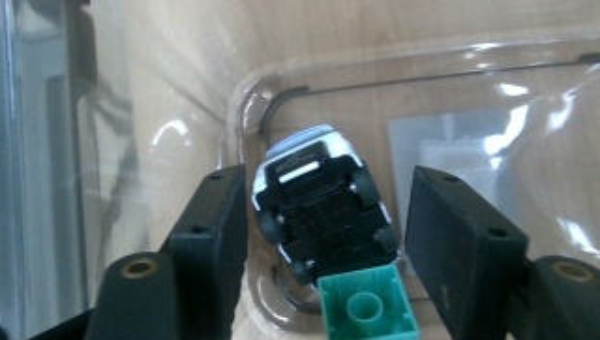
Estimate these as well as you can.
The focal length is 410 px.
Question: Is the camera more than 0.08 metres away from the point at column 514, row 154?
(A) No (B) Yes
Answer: B

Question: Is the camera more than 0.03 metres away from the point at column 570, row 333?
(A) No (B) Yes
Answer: B

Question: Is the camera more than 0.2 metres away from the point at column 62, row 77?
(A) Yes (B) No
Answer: B

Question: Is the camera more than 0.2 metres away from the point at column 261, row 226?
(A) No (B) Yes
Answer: A

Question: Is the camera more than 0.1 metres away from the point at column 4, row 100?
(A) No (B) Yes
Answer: A

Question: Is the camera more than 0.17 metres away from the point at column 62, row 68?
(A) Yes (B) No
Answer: B

